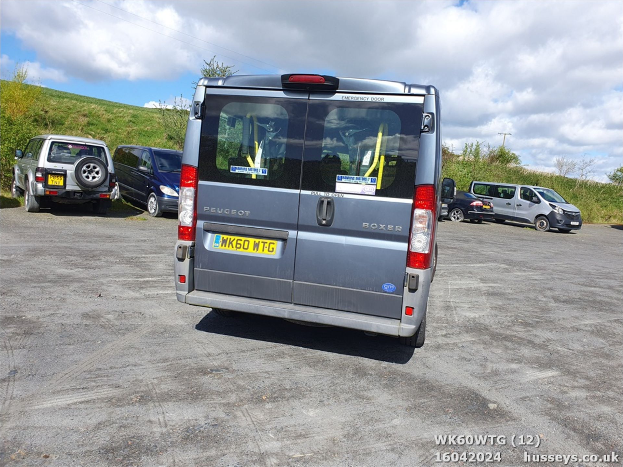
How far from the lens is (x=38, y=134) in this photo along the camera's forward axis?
15.0 meters

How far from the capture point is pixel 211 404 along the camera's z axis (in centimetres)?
332

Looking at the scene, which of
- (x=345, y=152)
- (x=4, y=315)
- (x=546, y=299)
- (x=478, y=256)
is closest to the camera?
(x=4, y=315)

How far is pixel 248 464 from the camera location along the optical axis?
2.66 meters

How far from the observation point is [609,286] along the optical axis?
20.9 ft

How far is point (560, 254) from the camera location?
1281 centimetres

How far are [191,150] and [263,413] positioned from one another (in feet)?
7.83

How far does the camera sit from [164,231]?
11.2m

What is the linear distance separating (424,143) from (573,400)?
228 cm

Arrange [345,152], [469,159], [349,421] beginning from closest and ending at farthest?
[349,421]
[345,152]
[469,159]

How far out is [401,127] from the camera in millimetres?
4011

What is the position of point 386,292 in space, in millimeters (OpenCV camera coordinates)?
(608, 478, 4051)

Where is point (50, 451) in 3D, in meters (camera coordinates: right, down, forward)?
(-1.34, 1.12, 2.55)

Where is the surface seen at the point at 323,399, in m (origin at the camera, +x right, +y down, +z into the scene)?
(0.08, 1.18, 3.55)

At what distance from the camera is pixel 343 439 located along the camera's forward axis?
2996 mm

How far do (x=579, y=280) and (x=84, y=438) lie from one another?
8589mm

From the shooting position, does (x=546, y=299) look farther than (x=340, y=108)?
Yes

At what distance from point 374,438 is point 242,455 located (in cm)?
82

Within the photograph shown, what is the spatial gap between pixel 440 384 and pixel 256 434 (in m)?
1.71

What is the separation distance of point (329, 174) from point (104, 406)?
7.78 ft

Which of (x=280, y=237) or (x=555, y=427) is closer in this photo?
(x=555, y=427)

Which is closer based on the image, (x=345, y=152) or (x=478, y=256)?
(x=345, y=152)

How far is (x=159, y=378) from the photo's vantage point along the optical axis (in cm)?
361
